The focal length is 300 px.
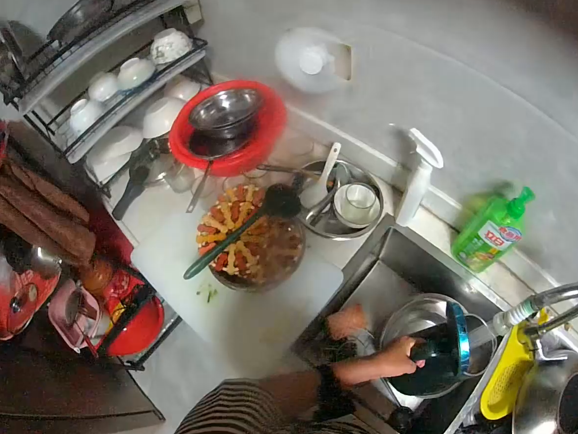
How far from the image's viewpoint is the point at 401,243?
29.70 inches

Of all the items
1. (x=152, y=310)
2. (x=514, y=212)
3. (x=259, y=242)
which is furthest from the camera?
(x=152, y=310)

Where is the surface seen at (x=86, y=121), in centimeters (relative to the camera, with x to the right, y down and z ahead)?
(-51.9, -25.4, 62.3)

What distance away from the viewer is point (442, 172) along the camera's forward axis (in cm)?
59.5

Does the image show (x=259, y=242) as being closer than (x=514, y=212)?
No

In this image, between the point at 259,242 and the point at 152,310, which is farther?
the point at 152,310

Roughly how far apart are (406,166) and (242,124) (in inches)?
17.21

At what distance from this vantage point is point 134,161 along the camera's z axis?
849mm

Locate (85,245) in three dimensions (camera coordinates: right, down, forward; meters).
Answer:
(-0.525, 0.069, 0.649)

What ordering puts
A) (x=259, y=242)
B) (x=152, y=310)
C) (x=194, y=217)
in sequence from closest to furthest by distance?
(x=259, y=242), (x=194, y=217), (x=152, y=310)

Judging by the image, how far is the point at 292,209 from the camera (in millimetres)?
636

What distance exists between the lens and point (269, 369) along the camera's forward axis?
567mm

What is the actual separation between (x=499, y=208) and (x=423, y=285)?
330 mm

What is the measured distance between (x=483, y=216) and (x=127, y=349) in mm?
1435

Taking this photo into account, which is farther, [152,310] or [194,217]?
[152,310]

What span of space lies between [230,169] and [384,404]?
0.756m

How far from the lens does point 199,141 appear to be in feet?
2.536

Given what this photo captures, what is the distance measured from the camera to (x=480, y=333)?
457 mm

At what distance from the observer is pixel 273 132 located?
786 mm

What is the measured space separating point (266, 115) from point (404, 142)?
14.57 inches

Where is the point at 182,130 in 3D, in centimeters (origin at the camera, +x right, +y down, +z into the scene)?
(-28.9, -24.1, 76.8)

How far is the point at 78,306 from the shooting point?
949mm

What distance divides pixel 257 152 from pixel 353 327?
52.2 cm
